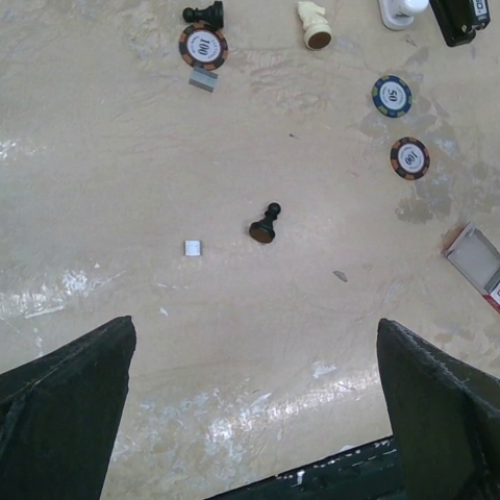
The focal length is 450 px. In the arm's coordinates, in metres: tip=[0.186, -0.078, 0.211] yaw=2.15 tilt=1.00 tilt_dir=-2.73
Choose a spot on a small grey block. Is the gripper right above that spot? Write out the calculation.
Small grey block: pixel (203, 78)
Spot straight below the gripper: (197, 320)
Gap right in the image ~ -0.003 m
Gap up in the image ~ 0.193 m
Image right, in the arm's axes = (cos(yaw), sin(yaw)) = (cos(2.15), sin(2.15)) = (-0.547, 0.837)
Image up, in the arm's axes = (-sin(yaw), cos(yaw)) = (-0.837, -0.547)
Move = gap right * image right + gap up * image up = -0.003 * (-0.547, 0.837) + 0.193 * (-0.837, -0.547) = (-0.160, -0.108) m
Target = tip + move = (0.186, -0.078) + (-0.160, -0.108) = (0.026, -0.186) m
Distance to move = sqrt((-0.160)**2 + (-0.108)**2) = 0.193 m
Lined up (within 0.02 m)? 0.193 >= 0.02, so no
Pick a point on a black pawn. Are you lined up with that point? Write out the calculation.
Black pawn: pixel (261, 231)
Spot straight below the gripper: (197, 320)
Gap right in the image ~ 0.046 m
Gap up in the image ~ 0.069 m
Image right, in the arm's axes = (cos(yaw), sin(yaw)) = (cos(2.15), sin(2.15)) = (-0.547, 0.837)
Image up, in the arm's axes = (-sin(yaw), cos(yaw)) = (-0.837, -0.547)
Move = gap right * image right + gap up * image up = 0.046 * (-0.547, 0.837) + 0.069 * (-0.837, -0.547) = (-0.083, 0.001) m
Target = tip + move = (0.186, -0.078) + (-0.083, 0.001) = (0.103, -0.077) m
Distance to move = sqrt((-0.083)**2 + 0.001**2) = 0.083 m
Lined up (within 0.02 m)? 0.083 >= 0.02, so no
